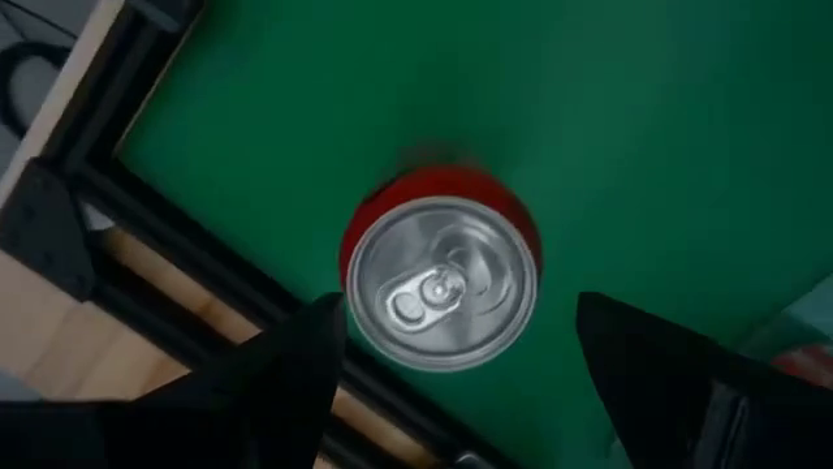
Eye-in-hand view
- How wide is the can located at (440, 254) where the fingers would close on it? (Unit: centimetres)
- About 6.0 centimetres, judging by the image.
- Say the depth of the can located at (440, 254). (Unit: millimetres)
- About 124 millimetres.
